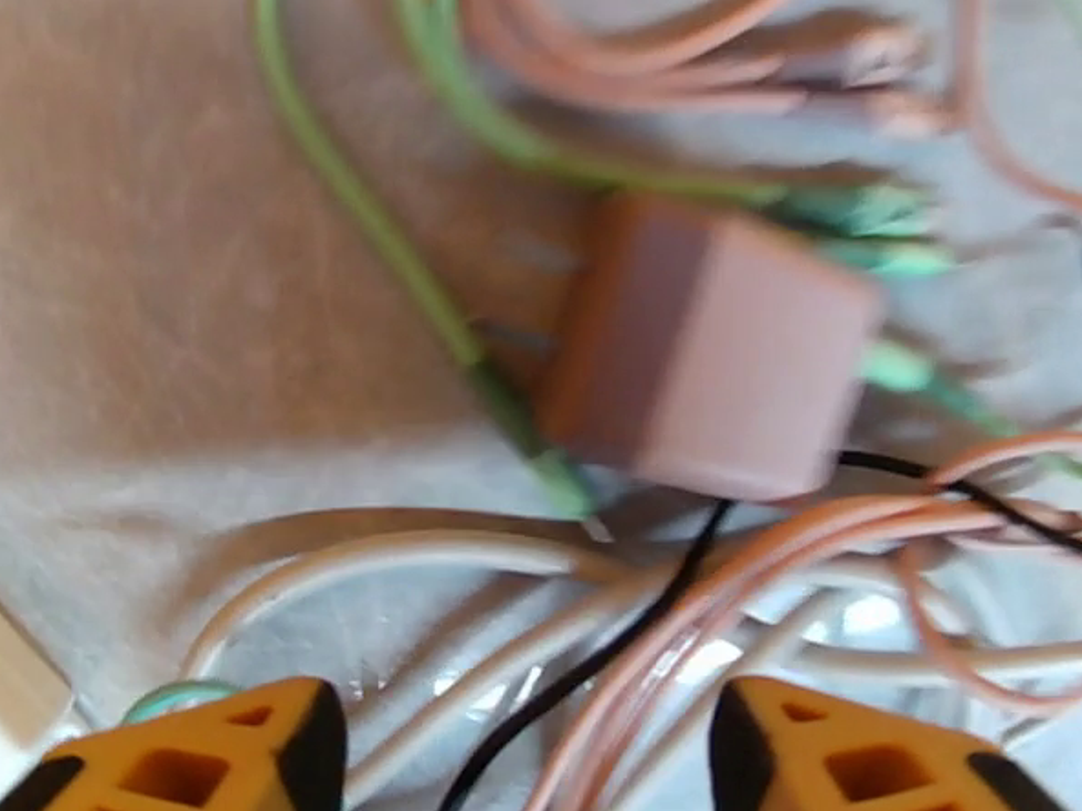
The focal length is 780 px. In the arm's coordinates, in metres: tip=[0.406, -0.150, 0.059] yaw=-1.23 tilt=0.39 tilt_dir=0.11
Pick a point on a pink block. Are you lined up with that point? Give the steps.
Pink block: at (711, 346)
Where the gripper would land: (503, 563)
Error right in the picture ≈ 0.029 m
Error up in the picture ≈ 0.042 m
Picture right, in the arm's axes = (cos(yaw), sin(yaw)) = (cos(-1.23), sin(-1.23)) = (0.334, -0.942)
Picture up, in the arm's axes = (-sin(yaw), cos(yaw)) = (0.942, 0.334)
Move = error right * picture right + error up * picture up = 0.029 * (0.334, -0.942) + 0.042 * (0.942, 0.334) = (0.049, -0.013) m
Target = tip + move = (0.406, -0.150) + (0.049, -0.013) = (0.455, -0.163) m
Distance to move = sqrt(0.049^2 + (-0.013)^2) = 0.051 m
Lined up (within 0.02 m)? 0.051 >= 0.02, so no
